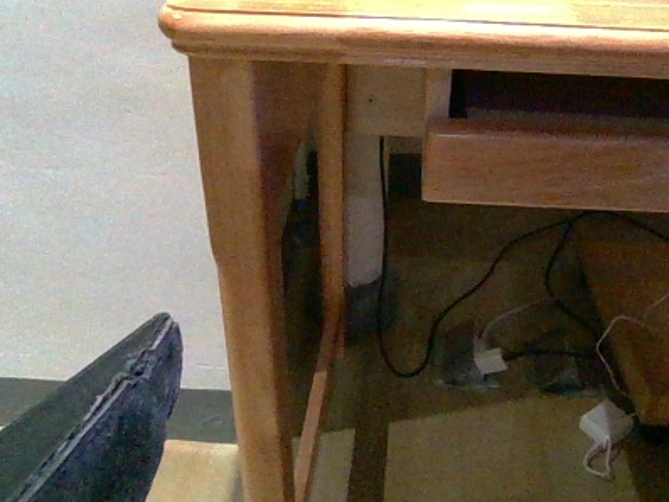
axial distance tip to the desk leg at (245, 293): 28.7 cm.
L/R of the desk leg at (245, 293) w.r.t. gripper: Left.
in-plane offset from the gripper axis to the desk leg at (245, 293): Left 10.4 cm, down 21.1 cm.
